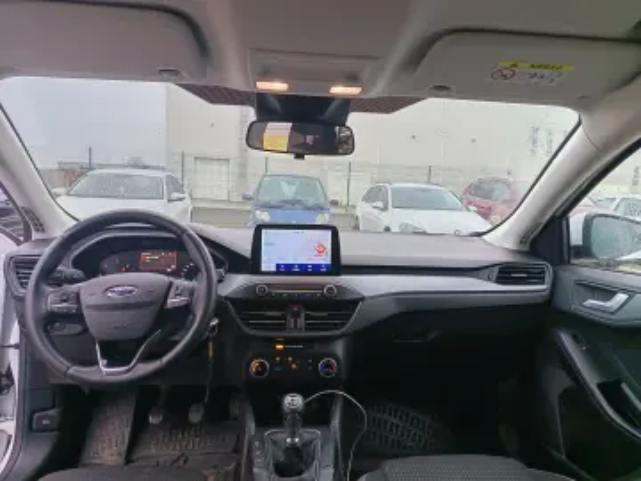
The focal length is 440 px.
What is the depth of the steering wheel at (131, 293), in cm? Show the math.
Edge pixels: (24, 297), (217, 297)
Physical size ~ 40.2 cm
Size in pixels = 217 - 24 = 193 px
Distance from the camera = focal length * physical size / size in pixels = 440 * 40.2 / 193 = 91.6 cm
